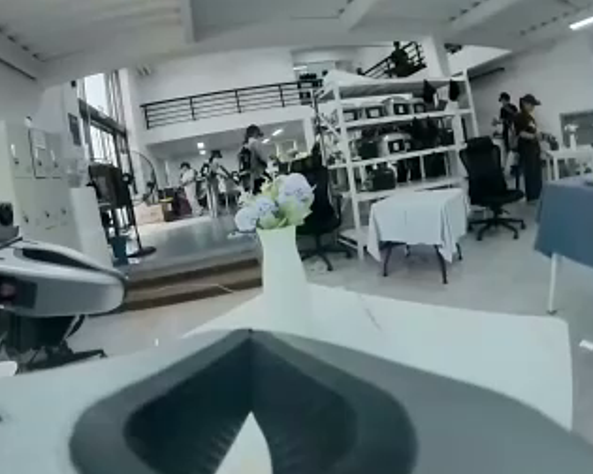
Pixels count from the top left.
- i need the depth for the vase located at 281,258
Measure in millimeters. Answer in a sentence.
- The vase located at 281,258 lies at roughly 550 millimeters from the camera.
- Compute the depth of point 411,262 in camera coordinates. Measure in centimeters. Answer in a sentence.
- The range from the camera to point 411,262 is 274.9 centimeters.
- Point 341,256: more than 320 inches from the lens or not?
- Nope
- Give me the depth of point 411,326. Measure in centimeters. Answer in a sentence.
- The distance from the camera to point 411,326 is 55.9 centimeters.
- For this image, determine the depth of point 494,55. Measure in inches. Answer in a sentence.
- Measured from the camera, point 494,55 is 148.9 inches away.
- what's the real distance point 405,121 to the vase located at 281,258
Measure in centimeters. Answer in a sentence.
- Point 405,121 and the vase located at 281,258 are 317.6 centimeters apart.
